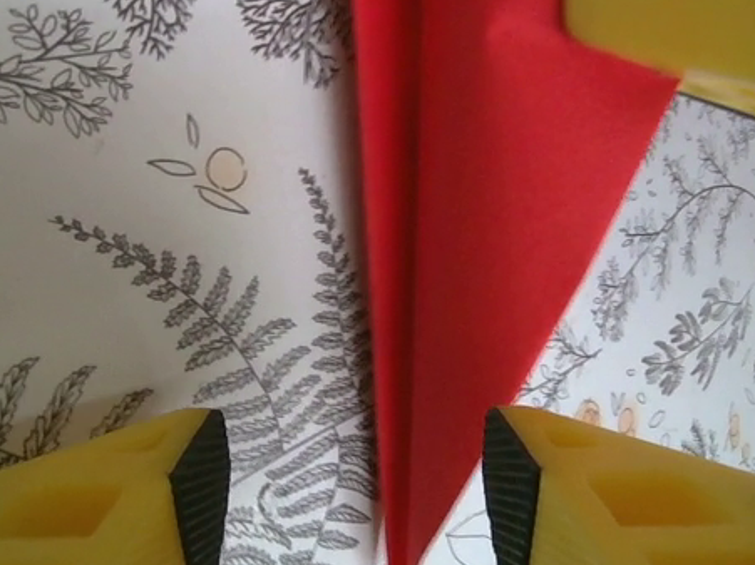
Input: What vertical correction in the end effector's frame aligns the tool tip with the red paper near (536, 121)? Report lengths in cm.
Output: It's 3.6 cm up.
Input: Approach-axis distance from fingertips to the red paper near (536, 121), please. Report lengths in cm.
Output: 3.4 cm along the approach axis.
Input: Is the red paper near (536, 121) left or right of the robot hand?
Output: Looks like right.
